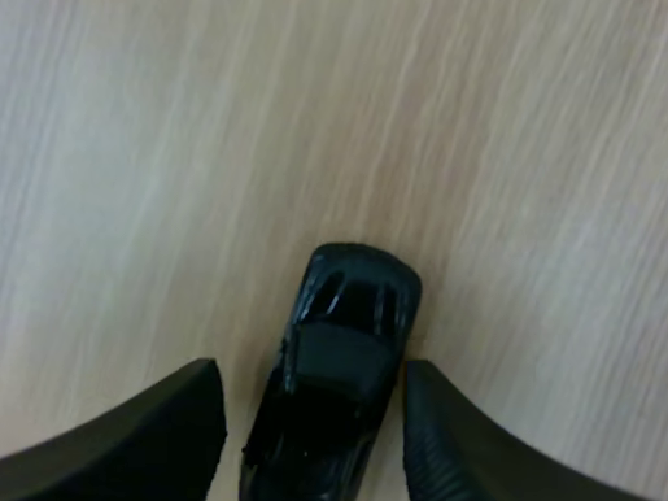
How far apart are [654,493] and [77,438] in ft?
0.449

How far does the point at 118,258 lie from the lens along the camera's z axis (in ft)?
0.437

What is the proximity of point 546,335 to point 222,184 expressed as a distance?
0.091 meters

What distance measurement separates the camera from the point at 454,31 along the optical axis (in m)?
0.120

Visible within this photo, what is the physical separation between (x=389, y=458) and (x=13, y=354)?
10.3 cm

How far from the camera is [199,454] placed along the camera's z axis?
4.60 inches

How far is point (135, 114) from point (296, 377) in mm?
77

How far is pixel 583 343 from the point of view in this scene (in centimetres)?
12.4

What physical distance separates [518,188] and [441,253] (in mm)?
25

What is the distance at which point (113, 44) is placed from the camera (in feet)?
0.420

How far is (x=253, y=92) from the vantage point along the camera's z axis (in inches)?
4.96

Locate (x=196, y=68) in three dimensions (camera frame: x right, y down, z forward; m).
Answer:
(-0.034, -0.046, 0.127)

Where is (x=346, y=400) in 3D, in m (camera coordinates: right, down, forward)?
(0.003, 0.034, 0.116)

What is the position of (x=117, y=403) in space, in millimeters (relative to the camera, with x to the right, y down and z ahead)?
(-56, 40, 134)

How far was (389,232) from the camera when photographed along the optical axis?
0.126 m

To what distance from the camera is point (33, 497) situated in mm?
67

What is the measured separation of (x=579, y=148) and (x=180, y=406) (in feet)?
0.359

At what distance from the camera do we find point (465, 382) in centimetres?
12.8
